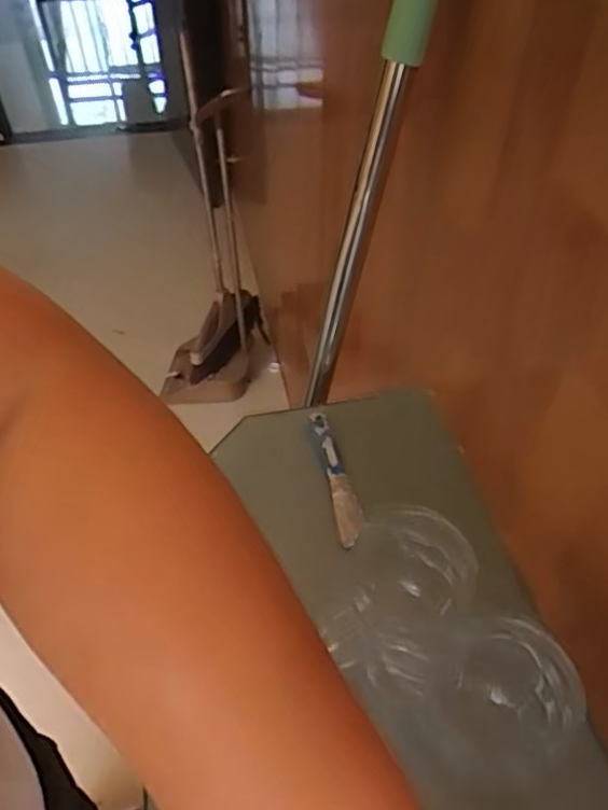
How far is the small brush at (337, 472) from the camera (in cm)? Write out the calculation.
Opposite edges: (318, 410), (354, 545)
True size parallel to the image plane ≈ 12.4 cm
Size in pixels = √((354 − 318)² + (545 − 410)²) = 140 px
Focal length ≈ 620 px
Distance = focal length × true size ÷ size in pixels = 620 × 12.4 ÷ 140 = 54.9 cm
